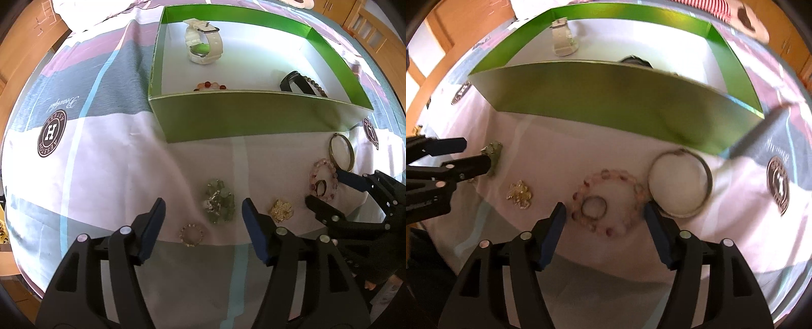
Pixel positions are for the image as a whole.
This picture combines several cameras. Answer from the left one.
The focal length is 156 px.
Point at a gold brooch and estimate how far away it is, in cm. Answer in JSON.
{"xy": [280, 210], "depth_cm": 13.0}
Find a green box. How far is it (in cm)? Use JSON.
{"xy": [254, 118], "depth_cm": 12.4}
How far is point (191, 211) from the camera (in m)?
0.136
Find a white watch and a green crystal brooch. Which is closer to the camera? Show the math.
White watch: at (203, 42), depth ~ 18.2 cm
Green crystal brooch: at (219, 200), depth ~ 13.9 cm
Compare the depths: 13.9 < 18.2
Closer to the camera: green crystal brooch
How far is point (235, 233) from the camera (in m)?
0.131
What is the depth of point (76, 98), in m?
0.169
